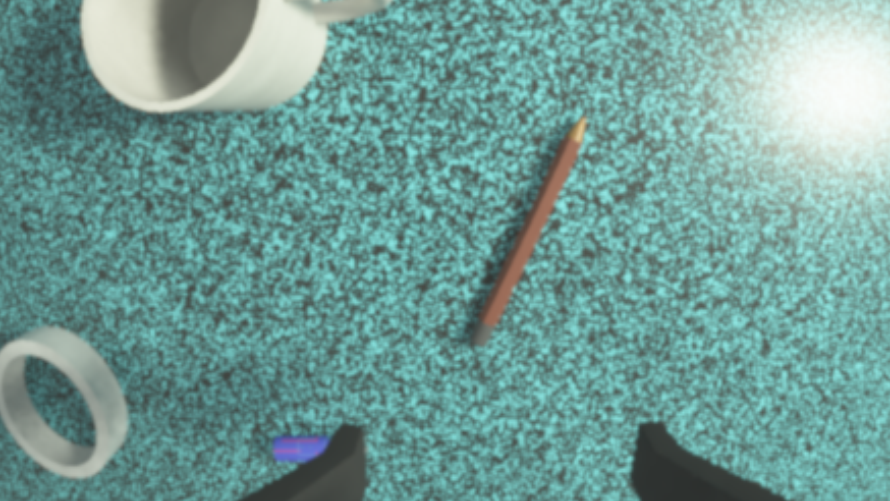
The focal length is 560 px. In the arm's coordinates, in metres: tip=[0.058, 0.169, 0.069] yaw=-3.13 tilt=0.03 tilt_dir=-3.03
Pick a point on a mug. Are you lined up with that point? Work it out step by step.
Mug: pixel (204, 13)
Spot straight below the gripper: (479, 326)
Offset right in the picture ≈ -0.133 m
Offset up in the picture ≈ 0.154 m
Picture right, in the arm's axes = (cos(yaw), sin(yaw)) = (cos(-3.13), sin(-3.13)) = (-1.000, -0.012)
Picture up, in the arm's axes = (-sin(yaw), cos(yaw)) = (0.012, -1.000)
Move = offset right × picture right + offset up × picture up = -0.133 × (-1.000, -0.012) + 0.154 × (0.012, -1.000) = (0.135, -0.152) m
Goal = tip + move = (0.058, 0.169) + (0.135, -0.152) = (0.193, 0.017) m
Distance to move = √(0.135² + (-0.152)²) = 0.203 m
Lined up (within 0.02 m)? 0.203 ≥ 0.02, so no
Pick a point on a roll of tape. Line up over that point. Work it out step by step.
Roll of tape: pixel (88, 379)
Spot straight below the gripper: (479, 326)
Offset right in the picture ≈ -0.216 m
Offset up in the picture ≈ -0.034 m
Picture right, in the arm's axes = (cos(yaw), sin(yaw)) = (cos(-3.13), sin(-3.13)) = (-1.000, -0.012)
Picture up, in the arm's axes = (-sin(yaw), cos(yaw)) = (0.012, -1.000)
Move = offset right × picture right + offset up × picture up = -0.216 × (-1.000, -0.012) + (-0.034) × (0.012, -1.000) = (0.216, 0.037) m
Goal = tip + move = (0.058, 0.169) + (0.216, 0.037) = (0.274, 0.206) m
Distance to move = √(0.216² + 0.037²) = 0.219 m
Lined up to begin with (within 0.02 m)? 0.219 ≥ 0.02, so no
